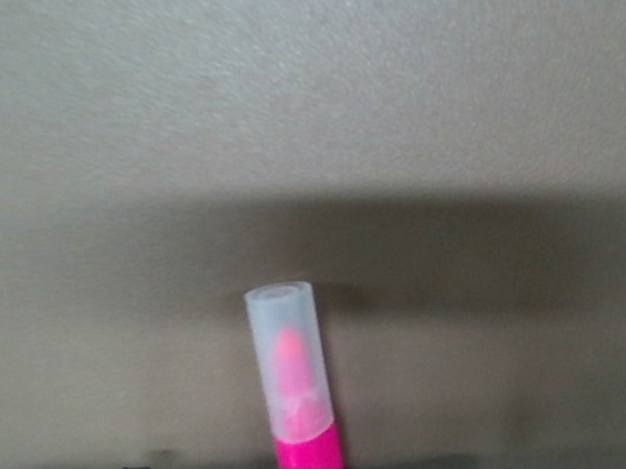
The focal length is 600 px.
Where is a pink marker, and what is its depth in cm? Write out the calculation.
Location: (280, 308)
Edges: (279, 460), (338, 450)
Size in pixels = √((338 - 279)² + (460 - 450)²) = 60 px
Physical size ≈ 1.5 cm
Depth = focal length × physical size / size in pixels = 600 × 1.5 / 60 = 15.0 cm
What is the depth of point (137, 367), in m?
0.153
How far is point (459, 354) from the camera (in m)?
0.152
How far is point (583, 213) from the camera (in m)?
0.143
